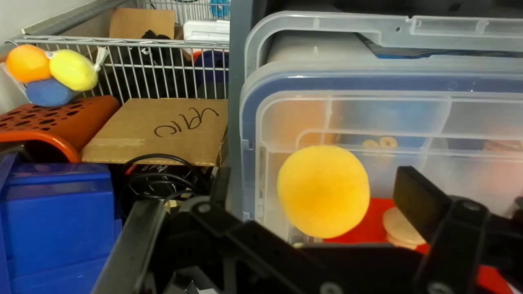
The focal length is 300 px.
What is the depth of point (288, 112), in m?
0.224
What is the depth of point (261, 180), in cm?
26.7
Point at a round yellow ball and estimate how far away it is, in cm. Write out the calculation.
Pixel: (322, 192)
Edges: (277, 195), (369, 188)
Apparent size = √((369 − 277)² + (195 − 188)²) = 92 px
Physical size ≈ 6.3 cm
Distance = focal length × physical size ÷ apparent size = 300 × 6.3 ÷ 92 = 20.5 cm
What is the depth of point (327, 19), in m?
0.247
